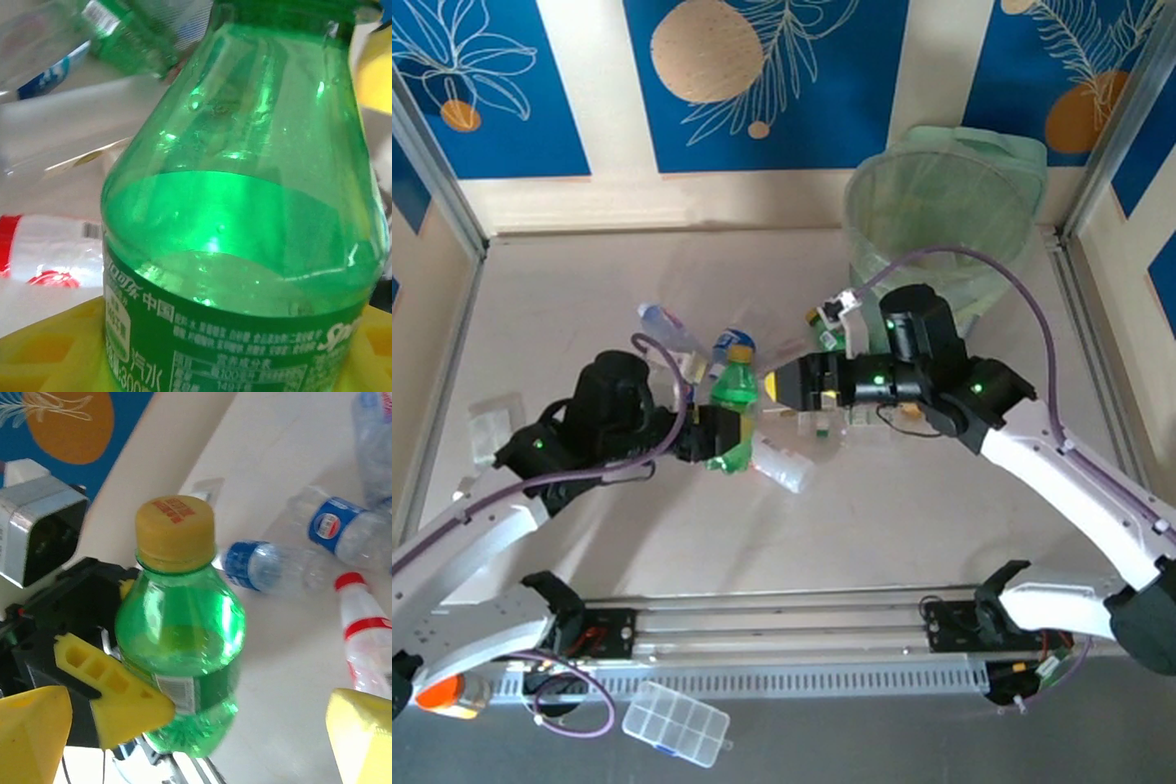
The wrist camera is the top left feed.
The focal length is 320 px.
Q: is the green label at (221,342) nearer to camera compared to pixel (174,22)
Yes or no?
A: yes
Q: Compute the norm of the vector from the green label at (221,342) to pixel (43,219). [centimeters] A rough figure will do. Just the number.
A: 22
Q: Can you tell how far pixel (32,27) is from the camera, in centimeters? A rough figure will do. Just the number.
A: 28
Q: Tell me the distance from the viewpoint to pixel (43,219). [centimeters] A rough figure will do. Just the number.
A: 24
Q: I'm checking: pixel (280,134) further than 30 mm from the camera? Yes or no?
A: yes
